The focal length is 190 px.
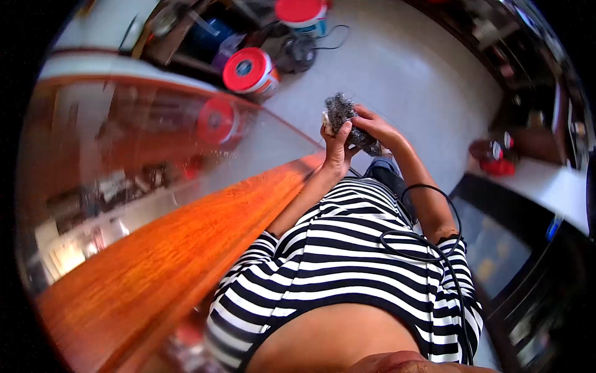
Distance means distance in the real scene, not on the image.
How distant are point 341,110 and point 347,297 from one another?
0.34 meters

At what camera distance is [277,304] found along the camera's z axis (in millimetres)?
179

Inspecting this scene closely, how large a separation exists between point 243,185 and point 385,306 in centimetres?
23.1

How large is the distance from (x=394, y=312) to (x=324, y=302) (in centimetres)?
7.1

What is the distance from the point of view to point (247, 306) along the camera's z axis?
17.8 centimetres

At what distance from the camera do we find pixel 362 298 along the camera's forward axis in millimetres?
161

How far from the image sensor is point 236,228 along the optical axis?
0.596 ft

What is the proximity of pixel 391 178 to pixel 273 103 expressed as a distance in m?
1.30

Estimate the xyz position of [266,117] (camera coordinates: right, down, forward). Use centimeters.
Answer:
(-32.1, -57.1, 131.9)

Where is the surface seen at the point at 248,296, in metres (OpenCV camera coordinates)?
(-0.070, 0.117, 0.189)

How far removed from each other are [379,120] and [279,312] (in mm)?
383

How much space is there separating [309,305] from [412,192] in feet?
1.09

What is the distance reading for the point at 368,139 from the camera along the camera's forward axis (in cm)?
39.2

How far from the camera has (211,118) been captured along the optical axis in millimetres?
1112

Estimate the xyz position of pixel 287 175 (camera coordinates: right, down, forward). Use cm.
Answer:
(-4.6, -4.1, 40.3)

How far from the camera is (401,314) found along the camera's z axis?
144 millimetres

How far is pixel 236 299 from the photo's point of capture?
0.611 feet

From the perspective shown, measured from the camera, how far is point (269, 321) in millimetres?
161
